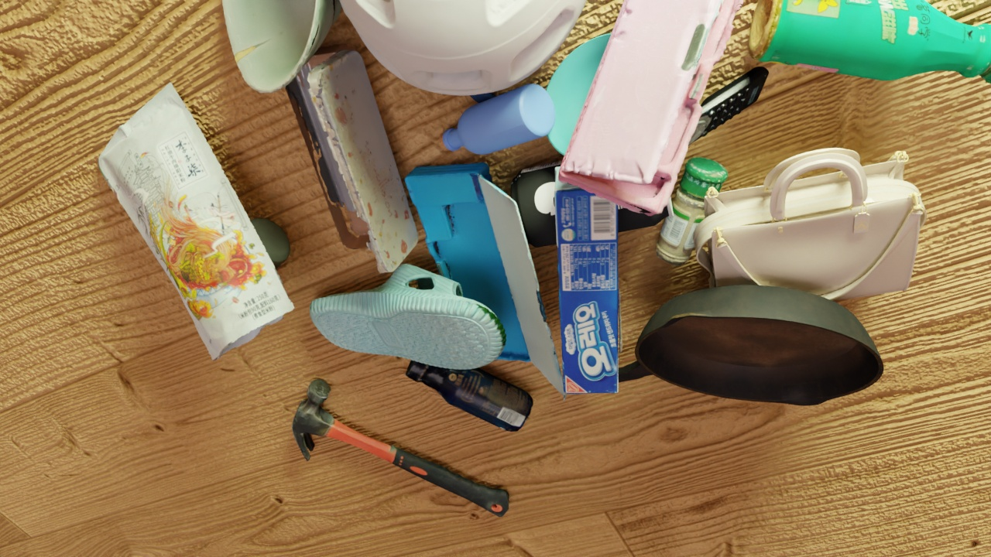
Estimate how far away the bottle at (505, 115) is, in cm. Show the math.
Opposite edges: (443, 141), (553, 104)
Actual size across the line of sight ≈ 11.0 cm
Size in pixels = sqrt((553 - 443)^2 + (141 - 104)^2) = 116 px
Focal length ≈ 710 px
Distance from the camera = focal length * actual size / size in pixels = 710 * 11.0 / 116 = 67.3 cm
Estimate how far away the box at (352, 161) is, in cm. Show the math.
Opposite edges: (317, 54), (391, 272)
Actual size across the line of sight ≈ 23.3 cm
Size in pixels = sqrt((391 - 317)^2 + (272 - 54)^2) = 230 px
Distance from the camera = focal length * actual size / size in pixels = 710 * 23.3 / 230 = 71.9 cm
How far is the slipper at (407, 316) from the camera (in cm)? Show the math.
Opposite edges: (311, 302), (505, 338)
Actual size across the line of sight ≈ 22.6 cm
Size in pixels = sqrt((505 - 311)^2 + (338 - 302)^2) = 197 px
Distance from the camera = focal length * actual size / size in pixels = 710 * 22.6 / 197 = 81.5 cm
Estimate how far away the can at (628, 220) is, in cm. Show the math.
Opposite edges: (526, 236), (665, 211)
Actual size across the line of sight ≈ 13.9 cm
Size in pixels = sqrt((665 - 526)^2 + (236 - 211)^2) = 141 px
Distance from the camera = focal length * actual size / size in pixels = 710 * 13.9 / 141 = 70.0 cm
